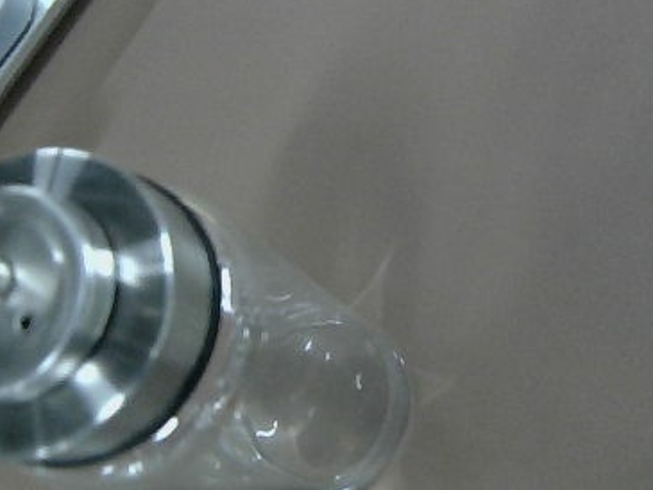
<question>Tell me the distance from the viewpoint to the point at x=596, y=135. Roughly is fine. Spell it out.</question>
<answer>Eleven inches</answer>
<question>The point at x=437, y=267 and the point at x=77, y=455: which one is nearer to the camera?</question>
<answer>The point at x=77, y=455</answer>
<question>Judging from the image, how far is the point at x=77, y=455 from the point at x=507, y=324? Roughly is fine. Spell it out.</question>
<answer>Seven inches</answer>
